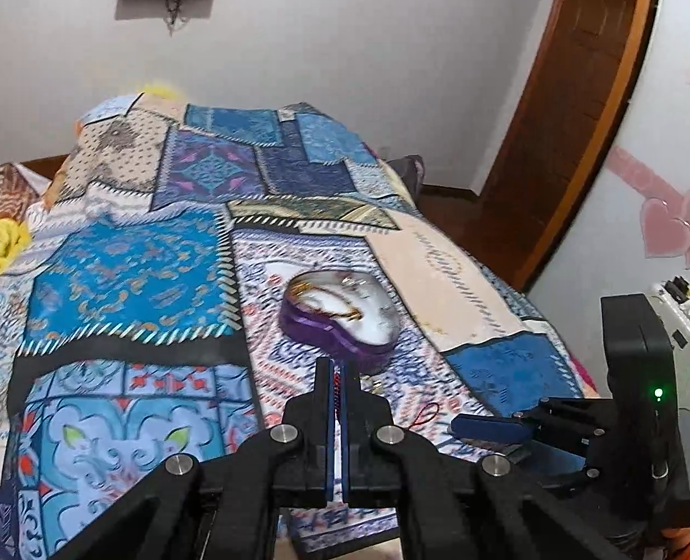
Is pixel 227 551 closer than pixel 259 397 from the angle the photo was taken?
Yes

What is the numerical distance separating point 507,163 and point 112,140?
7.014ft

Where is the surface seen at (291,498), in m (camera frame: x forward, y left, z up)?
(0.065, 0.012, -0.050)

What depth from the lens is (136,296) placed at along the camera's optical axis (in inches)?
10.10

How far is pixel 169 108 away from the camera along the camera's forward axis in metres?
0.657

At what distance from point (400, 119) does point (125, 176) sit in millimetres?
1565

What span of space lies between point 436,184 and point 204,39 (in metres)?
1.655

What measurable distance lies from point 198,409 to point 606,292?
1281 millimetres

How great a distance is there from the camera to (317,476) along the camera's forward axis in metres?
0.069

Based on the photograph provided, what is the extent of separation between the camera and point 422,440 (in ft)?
0.248

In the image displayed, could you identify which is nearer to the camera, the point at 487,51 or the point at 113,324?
the point at 113,324

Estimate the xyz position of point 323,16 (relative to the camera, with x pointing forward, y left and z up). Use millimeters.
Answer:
(1157, 90, 1164)

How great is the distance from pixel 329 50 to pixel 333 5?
23.3 centimetres

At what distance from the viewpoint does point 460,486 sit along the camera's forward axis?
6.1 centimetres

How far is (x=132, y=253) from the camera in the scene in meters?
0.295

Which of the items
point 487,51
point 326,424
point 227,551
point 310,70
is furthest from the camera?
point 487,51

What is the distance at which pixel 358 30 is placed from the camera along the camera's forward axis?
1.255 metres

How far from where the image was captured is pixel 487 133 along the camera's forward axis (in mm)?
1966

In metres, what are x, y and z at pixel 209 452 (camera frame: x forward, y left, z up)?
(0.179, 0.084, -0.108)

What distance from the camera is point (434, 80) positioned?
1577 mm

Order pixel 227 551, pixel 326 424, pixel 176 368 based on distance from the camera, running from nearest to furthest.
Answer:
pixel 227 551 → pixel 326 424 → pixel 176 368

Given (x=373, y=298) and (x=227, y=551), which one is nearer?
(x=227, y=551)

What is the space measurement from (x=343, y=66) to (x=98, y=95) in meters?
1.126
